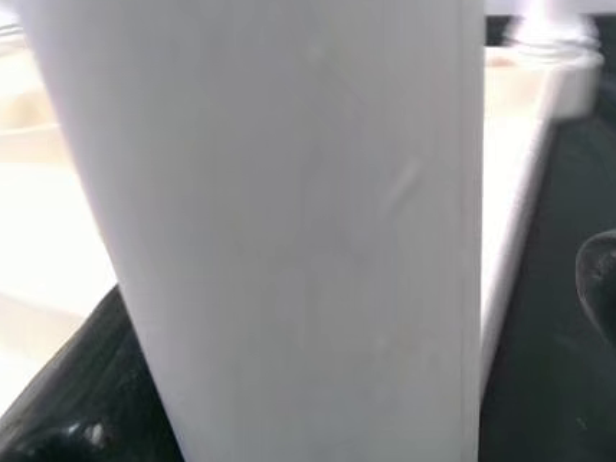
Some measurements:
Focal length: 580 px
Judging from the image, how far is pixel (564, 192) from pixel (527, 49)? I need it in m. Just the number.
0.099

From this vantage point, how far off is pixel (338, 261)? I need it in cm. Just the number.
5.4

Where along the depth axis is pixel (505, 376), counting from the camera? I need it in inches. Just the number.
7.1

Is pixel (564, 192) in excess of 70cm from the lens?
no

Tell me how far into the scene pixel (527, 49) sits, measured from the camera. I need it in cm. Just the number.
32.6

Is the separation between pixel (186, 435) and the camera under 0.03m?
no

